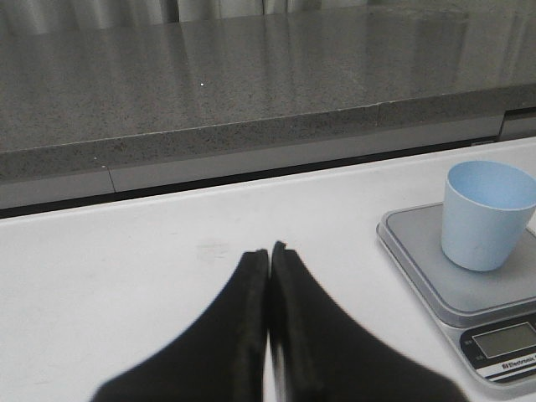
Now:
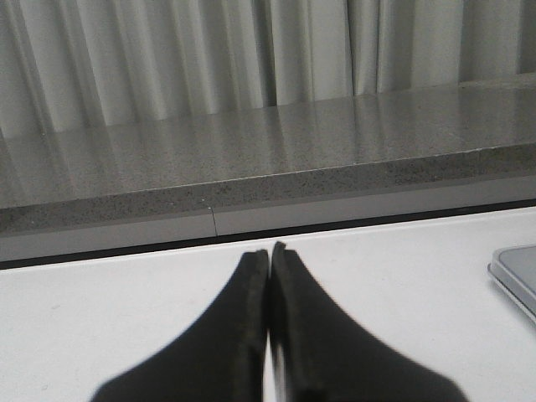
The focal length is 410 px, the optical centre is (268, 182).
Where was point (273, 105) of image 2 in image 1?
[174, 20]
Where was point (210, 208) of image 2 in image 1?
[105, 166]
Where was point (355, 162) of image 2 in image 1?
[261, 116]
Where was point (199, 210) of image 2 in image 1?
[92, 168]
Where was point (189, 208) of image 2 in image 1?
[80, 166]
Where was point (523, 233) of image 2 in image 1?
[410, 184]
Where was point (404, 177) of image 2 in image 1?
[308, 131]
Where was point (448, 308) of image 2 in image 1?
[339, 270]
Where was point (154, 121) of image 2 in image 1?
[32, 35]
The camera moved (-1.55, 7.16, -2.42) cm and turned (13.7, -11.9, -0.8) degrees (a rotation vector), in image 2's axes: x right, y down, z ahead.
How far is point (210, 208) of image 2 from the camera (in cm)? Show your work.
In image 1: (105, 166)
Lens distortion: small
Without the rotation = (105, 166) rotated by (-13.7, 11.9, 0.8) degrees = (195, 262)
Parallax in y = 262 - 208 = 54 px
Pixels from centre = 262 - 182 = 80 px
Depth = (focal length · move down - pixels from centre · move ahead) / parallax = (410 · 7.16 - 80 · (-2.42)) / 54 = (2935.6 - (-193.6)) / 54 = 3129.2 / 54 = 57.9 cm
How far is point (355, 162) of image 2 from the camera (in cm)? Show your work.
In image 1: (261, 116)
Lens distortion: small
Without the rotation = (261, 116) rotated by (-13.7, 11.9, 0.8) degrees = (347, 215)
Parallax in y = 215 - 162 = 53 px
Pixels from centre = 215 - 182 = 33 px
Depth = (focal length · move down - pixels from centre · move ahead) / parallax = (410 · 7.16 - 33 · (-2.42)) / 53 = (2935.6 - (-79.86)) / 53 = 3015.46 / 53 = 56.9 cm
